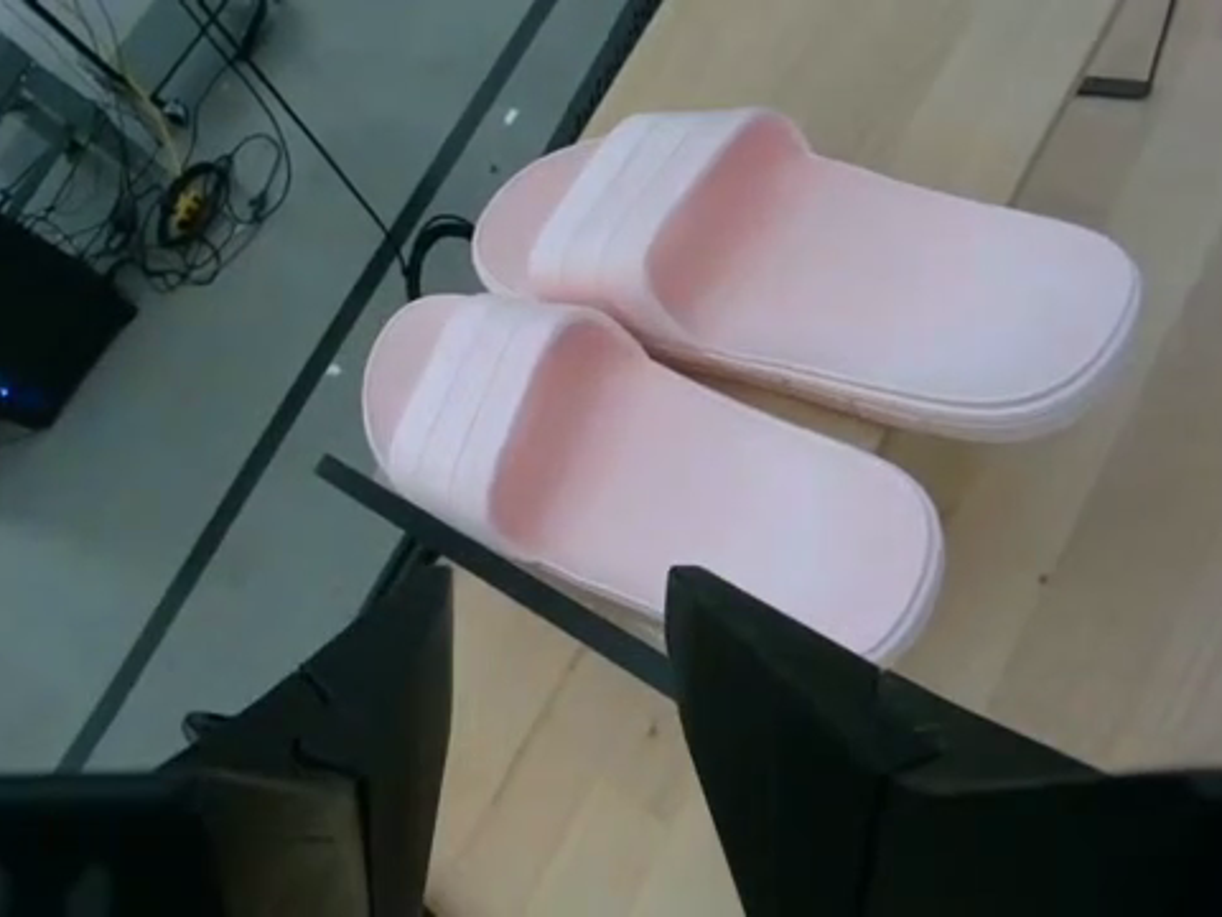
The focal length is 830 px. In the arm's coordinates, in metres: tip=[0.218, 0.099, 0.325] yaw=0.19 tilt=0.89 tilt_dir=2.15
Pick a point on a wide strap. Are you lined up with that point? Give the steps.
Wide strap: pixel (658, 154)
Spot straight below the gripper: (820, 791)
Gap right in the picture ≈ -0.005 m
Gap up in the picture ≈ 0.209 m
Picture right, in the arm's axes = (cos(yaw), sin(yaw)) = (cos(0.19), sin(0.19)) = (0.982, 0.189)
Picture up, in the arm's axes = (-sin(yaw), cos(yaw)) = (-0.189, 0.982)
Move = gap right * picture right + gap up * picture up = -0.005 * (0.982, 0.189) + 0.209 * (-0.189, 0.982) = (-0.044, 0.204) m
Target = tip + move = (0.218, 0.099) + (-0.044, 0.204) = (0.174, 0.303) m
Length of the move = sqrt((-0.044)^2 + 0.204^2) = 0.209 m
Lined up (within 0.02 m)? 0.209 >= 0.02, so no
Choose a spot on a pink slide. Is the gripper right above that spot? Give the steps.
Pink slide: pixel (925, 306)
Spot straight below the gripper: (820, 791)
Gap right in the picture ≈ 0.071 m
Gap up in the picture ≈ 0.133 m
Picture right, in the arm's axes = (cos(yaw), sin(yaw)) = (cos(0.19), sin(0.19)) = (0.982, 0.189)
Picture up, in the arm's axes = (-sin(yaw), cos(yaw)) = (-0.189, 0.982)
Move = gap right * picture right + gap up * picture up = 0.071 * (0.982, 0.189) + 0.133 * (-0.189, 0.982) = (0.045, 0.144) m
Target = tip + move = (0.218, 0.099) + (0.045, 0.144) = (0.263, 0.243) m
Length of the move = sqrt(0.045^2 + 0.144^2) = 0.151 m
Lined up (within 0.02 m)? 0.151 >= 0.02, so no
